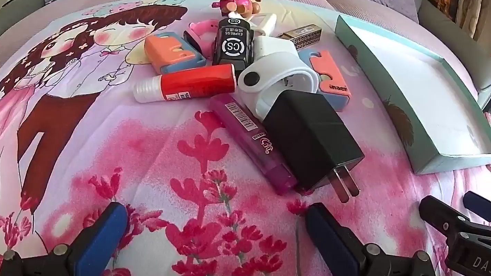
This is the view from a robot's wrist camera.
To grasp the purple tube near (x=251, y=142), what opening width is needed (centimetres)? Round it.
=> ~2 centimetres.
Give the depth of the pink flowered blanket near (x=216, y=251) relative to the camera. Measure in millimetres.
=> ~92 millimetres.
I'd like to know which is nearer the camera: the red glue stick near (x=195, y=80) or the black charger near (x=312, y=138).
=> The black charger.
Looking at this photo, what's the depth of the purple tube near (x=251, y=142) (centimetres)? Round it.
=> ~12 centimetres.
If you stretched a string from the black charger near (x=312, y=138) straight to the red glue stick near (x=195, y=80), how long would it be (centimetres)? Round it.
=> ~9 centimetres.
